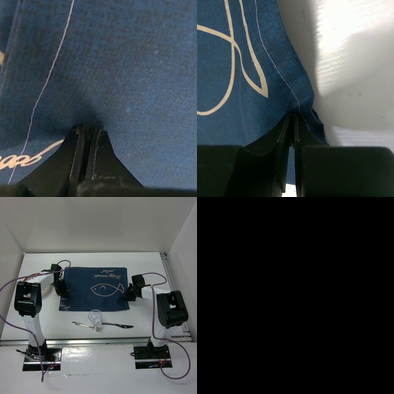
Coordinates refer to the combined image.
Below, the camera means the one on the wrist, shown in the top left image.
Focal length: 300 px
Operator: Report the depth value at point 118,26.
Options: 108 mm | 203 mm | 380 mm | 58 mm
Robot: 108 mm
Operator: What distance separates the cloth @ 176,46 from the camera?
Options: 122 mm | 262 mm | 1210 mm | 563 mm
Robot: 122 mm
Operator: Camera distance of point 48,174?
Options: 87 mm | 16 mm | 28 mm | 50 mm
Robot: 87 mm
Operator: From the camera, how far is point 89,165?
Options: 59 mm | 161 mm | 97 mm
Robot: 97 mm
